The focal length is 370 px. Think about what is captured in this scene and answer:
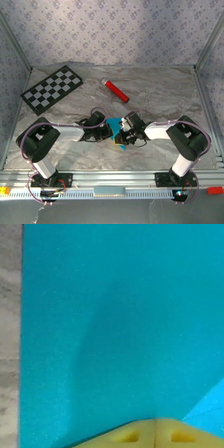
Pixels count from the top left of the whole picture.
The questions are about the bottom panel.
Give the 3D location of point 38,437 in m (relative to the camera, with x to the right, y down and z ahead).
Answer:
(-0.014, 0.020, 0.077)

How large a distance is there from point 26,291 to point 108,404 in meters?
0.033

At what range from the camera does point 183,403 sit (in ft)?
0.325

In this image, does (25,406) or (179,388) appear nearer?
(25,406)

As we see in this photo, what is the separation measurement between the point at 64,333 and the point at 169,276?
27mm

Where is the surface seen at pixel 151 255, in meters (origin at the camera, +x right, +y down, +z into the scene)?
(0.008, -0.017, 0.075)

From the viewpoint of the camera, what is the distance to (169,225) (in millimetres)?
75

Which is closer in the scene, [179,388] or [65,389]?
[65,389]

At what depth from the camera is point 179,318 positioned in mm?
87

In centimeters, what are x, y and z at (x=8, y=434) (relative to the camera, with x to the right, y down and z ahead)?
(-1.9, 1.8, 7.3)

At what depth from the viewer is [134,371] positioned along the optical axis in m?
0.084

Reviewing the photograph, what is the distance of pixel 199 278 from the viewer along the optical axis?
3.38 inches

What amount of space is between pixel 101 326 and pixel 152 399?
2.7 centimetres

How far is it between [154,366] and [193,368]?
15mm

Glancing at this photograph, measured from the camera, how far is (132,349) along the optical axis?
0.081m

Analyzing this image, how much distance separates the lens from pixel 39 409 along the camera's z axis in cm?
7.4

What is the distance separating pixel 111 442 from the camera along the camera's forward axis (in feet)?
0.263

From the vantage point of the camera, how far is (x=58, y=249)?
6.4 cm

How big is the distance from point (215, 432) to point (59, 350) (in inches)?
2.60

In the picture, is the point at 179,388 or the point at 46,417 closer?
the point at 46,417
